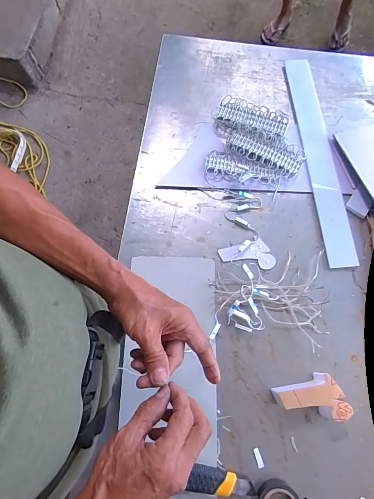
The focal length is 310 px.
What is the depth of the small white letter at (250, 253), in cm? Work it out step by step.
Edge pixels: (217, 250), (276, 261)
Physical span ≈ 10.1 cm
Span in the image = sqrt((276 - 217)^2 + (261 - 250)^2) = 60 px
Depth = focal length * physical span / span in the image = 310 * 10.1 / 60 = 52.2 cm
